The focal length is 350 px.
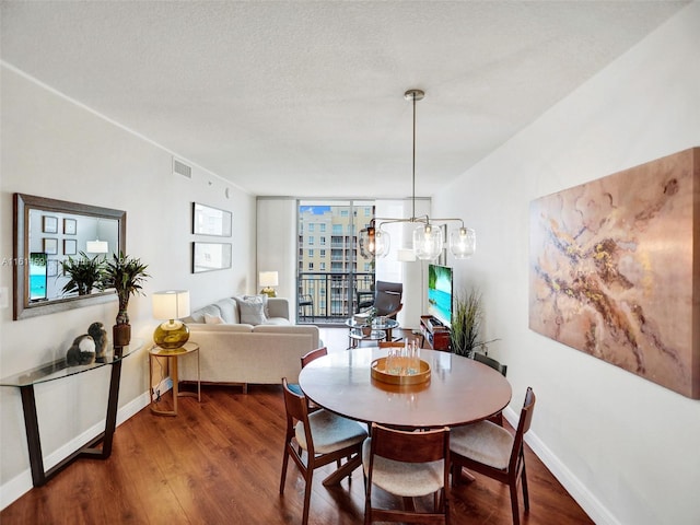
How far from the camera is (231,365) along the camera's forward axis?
3803 mm

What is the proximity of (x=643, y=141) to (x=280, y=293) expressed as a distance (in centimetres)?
612

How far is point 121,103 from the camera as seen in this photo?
2625 millimetres

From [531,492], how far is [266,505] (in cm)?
169

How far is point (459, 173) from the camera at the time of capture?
4879 mm

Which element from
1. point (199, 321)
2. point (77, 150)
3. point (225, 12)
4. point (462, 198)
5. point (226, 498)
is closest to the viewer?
point (225, 12)

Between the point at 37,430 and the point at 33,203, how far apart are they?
1.44 metres

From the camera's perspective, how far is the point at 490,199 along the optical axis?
3.88 m

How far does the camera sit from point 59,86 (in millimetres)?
2367

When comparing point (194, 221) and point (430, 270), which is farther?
point (430, 270)

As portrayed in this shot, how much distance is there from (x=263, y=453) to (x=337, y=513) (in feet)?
2.87

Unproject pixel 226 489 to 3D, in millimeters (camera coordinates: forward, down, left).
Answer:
(2305, 1484, 804)

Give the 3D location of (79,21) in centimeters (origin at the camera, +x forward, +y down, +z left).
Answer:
(169, -115, 129)

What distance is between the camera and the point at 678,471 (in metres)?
1.57

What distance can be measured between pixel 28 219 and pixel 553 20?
3164 mm

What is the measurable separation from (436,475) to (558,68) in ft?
7.69

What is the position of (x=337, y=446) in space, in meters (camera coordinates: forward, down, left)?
(2.04, 1.07, 0.07)

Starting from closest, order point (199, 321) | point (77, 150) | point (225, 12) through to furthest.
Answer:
point (225, 12) → point (77, 150) → point (199, 321)

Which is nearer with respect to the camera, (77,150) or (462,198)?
(77,150)

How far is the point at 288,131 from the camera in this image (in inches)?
126

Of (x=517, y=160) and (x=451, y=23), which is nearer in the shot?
(x=451, y=23)

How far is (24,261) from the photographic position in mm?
2234

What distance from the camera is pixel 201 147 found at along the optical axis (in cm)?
373
